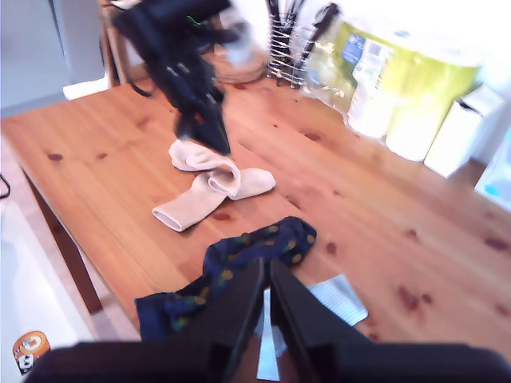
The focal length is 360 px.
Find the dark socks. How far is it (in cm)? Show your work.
Location: (240, 258)
Edge pixels: (139, 320), (308, 223)
Size in pixels = sqrt((308 - 139)^2 + (320 - 223)^2) = 195 px
Physical size: about 28.3 cm
Distance = focal length * physical size / size in pixels = 360 * 28.3 / 195 = 52.2 cm
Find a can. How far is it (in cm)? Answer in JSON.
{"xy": [28, 351], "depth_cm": 40.7}
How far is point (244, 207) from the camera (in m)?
0.629
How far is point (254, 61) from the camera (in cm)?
101.5
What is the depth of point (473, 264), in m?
0.569
